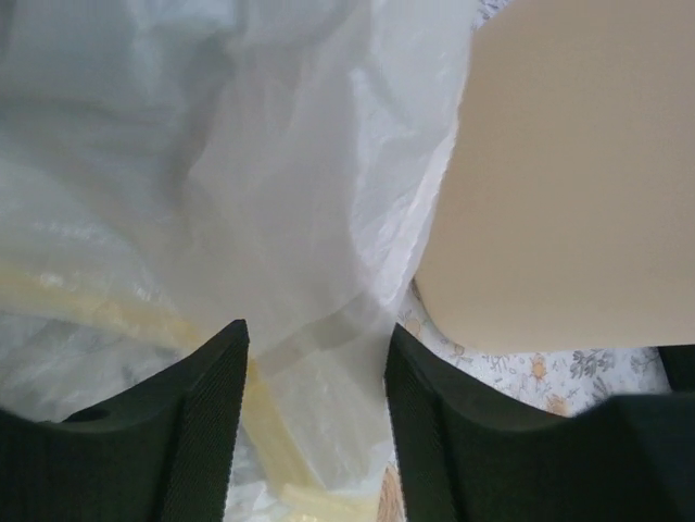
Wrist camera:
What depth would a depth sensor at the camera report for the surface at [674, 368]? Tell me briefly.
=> It's about 492mm away.
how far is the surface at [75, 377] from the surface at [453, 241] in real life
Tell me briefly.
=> Roughly 189mm.
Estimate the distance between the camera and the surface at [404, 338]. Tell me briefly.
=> That's 126mm.
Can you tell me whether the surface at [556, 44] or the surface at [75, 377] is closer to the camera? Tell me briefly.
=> The surface at [75, 377], by the look of it.
